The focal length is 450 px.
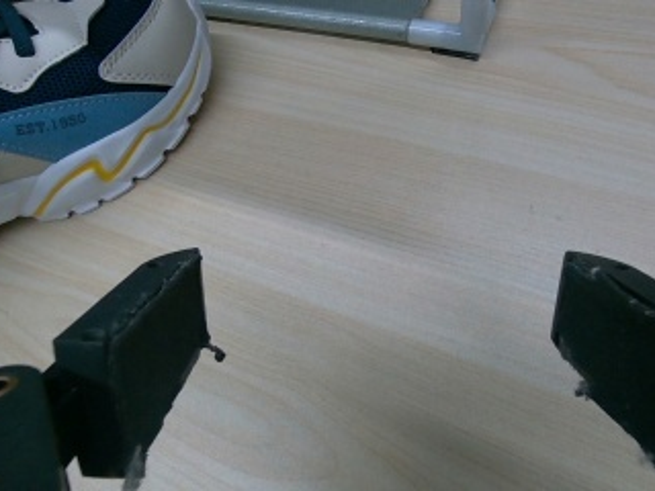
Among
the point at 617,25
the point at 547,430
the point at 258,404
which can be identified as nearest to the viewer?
the point at 547,430

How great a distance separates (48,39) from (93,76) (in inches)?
0.87

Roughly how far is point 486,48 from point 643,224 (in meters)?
0.11

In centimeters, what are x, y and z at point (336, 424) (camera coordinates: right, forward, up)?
(0.3, 14.6, -5.9)

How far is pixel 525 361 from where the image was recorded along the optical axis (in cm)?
14.4

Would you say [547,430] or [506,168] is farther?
[506,168]

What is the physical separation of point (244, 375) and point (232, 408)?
1.2 centimetres

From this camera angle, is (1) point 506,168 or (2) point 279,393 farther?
(1) point 506,168

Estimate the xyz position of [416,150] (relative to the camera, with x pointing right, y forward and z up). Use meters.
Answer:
(0.038, 0.189, 0.041)

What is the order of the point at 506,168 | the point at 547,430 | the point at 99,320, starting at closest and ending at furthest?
the point at 99,320 → the point at 547,430 → the point at 506,168

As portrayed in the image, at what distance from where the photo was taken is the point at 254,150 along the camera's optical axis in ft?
0.68

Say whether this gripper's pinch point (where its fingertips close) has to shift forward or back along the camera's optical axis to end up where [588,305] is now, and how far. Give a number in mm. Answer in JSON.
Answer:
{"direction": "back", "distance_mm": 31}

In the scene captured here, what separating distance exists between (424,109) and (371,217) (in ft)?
0.20

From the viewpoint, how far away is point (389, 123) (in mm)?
198

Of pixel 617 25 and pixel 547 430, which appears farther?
pixel 617 25

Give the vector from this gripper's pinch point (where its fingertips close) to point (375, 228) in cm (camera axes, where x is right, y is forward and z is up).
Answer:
(0.7, 6.4, 1.3)

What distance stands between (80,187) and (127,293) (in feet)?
0.47

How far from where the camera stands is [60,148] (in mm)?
183

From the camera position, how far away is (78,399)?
0.212 feet

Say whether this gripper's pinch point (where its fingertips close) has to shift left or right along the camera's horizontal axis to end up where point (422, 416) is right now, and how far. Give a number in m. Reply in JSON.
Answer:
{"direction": "right", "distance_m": 0.019}

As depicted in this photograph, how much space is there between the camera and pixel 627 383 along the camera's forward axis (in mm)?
73

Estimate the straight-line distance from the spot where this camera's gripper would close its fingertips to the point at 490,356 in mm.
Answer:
63

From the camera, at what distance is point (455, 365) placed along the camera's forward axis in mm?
148

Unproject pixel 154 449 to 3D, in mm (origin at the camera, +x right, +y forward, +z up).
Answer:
(-59, 154, -70)

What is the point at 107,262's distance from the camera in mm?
193

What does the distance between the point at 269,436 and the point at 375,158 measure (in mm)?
117

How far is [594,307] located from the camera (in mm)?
80
